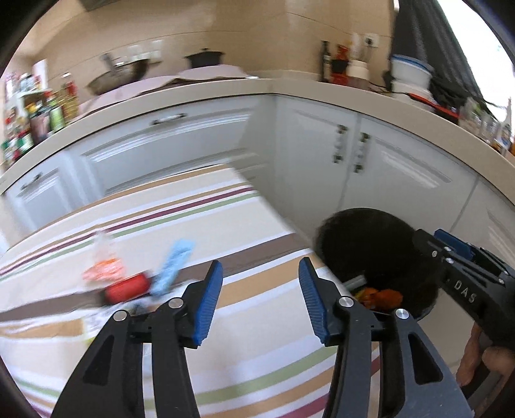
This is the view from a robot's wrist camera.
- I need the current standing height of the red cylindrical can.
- 1 in.
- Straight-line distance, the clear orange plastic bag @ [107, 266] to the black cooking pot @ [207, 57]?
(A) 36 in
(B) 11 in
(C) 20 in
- A
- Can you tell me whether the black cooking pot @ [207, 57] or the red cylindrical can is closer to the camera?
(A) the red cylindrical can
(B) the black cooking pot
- A
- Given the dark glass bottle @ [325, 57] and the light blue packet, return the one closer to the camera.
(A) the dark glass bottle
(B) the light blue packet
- B
